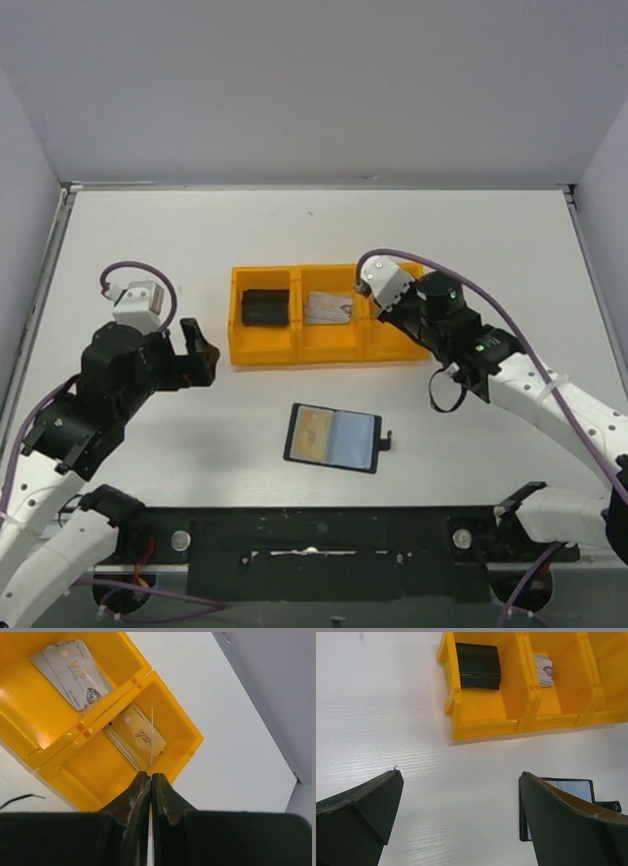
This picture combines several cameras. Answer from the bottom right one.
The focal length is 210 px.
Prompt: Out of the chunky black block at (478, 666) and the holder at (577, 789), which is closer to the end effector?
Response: chunky black block

